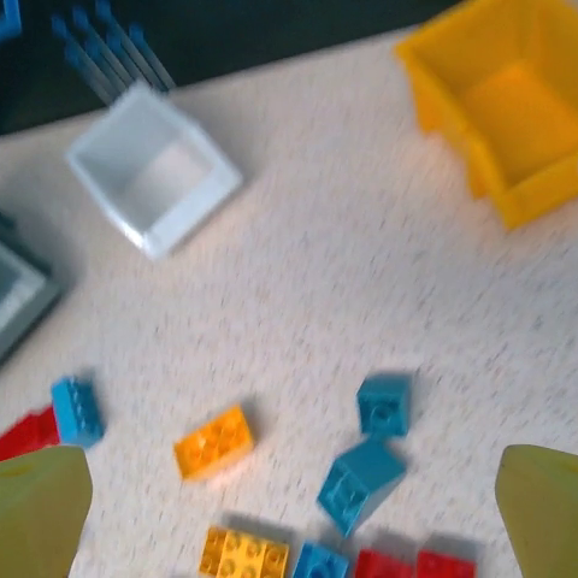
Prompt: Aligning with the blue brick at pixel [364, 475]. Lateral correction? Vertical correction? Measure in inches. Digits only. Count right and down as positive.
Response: (1.9, 6.3)

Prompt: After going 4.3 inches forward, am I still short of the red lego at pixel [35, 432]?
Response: Yes

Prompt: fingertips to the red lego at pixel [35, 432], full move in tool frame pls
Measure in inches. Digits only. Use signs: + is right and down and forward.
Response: (-9.2, 9.2, 10.3)

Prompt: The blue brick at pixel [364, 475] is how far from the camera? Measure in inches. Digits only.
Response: 11.6

